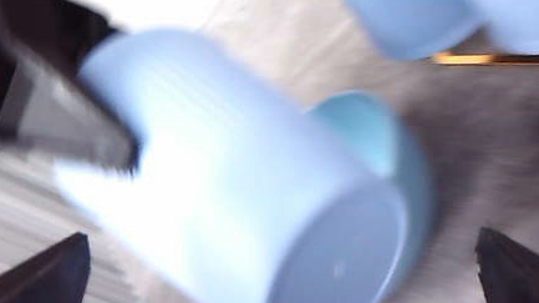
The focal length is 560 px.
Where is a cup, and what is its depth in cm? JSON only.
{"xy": [247, 203], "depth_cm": 14.3}
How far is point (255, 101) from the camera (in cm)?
16.2
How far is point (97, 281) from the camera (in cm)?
143.0
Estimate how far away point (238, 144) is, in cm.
15.1
